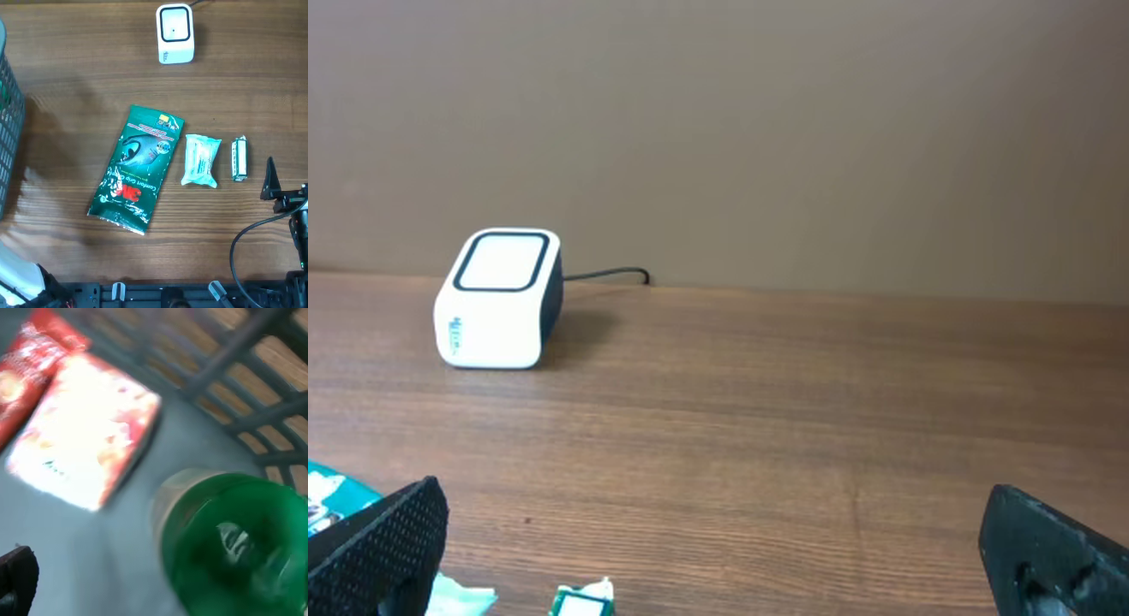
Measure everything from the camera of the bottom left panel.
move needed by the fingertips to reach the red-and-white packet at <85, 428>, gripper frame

The fingertips need to go 54 millimetres left, 20 millimetres up and 79 millimetres forward.

